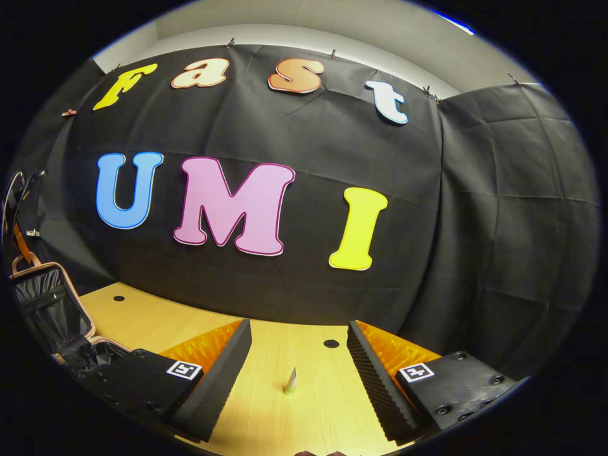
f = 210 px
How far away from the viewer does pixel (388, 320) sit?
I'd estimate 714 millimetres.
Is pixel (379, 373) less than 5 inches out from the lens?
Yes.
